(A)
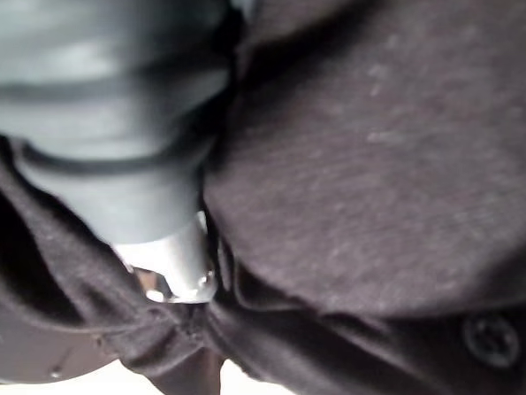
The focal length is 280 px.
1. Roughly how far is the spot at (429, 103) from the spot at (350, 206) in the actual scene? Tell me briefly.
0.028 meters
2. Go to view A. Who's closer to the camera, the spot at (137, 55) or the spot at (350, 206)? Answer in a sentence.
The spot at (137, 55) is closer.
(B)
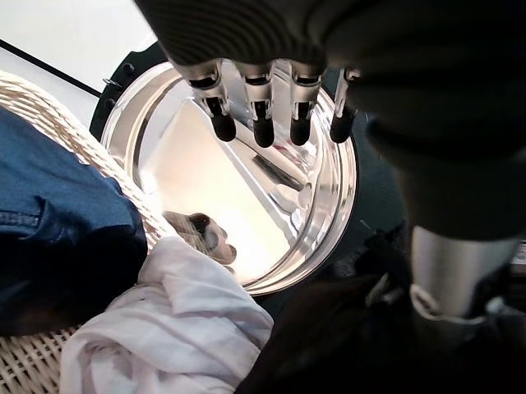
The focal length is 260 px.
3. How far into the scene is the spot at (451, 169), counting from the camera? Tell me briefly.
Roughly 0.056 meters.
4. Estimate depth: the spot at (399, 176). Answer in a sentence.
It's roughly 0.067 meters from the lens.
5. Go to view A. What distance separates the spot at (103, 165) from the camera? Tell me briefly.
0.061 meters, roughly.
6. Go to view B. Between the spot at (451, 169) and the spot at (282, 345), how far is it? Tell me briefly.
About 0.094 meters, straight-line.
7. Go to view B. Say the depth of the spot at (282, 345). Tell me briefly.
Looks like 0.112 meters.
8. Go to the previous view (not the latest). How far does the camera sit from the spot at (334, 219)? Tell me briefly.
Looks like 0.074 meters.
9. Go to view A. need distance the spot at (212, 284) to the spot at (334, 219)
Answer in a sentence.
It's about 0.043 meters.
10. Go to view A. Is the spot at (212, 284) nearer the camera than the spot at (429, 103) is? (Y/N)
N
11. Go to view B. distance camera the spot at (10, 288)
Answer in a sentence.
The spot at (10, 288) sits about 0.156 meters away.
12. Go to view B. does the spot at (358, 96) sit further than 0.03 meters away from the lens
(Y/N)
Y
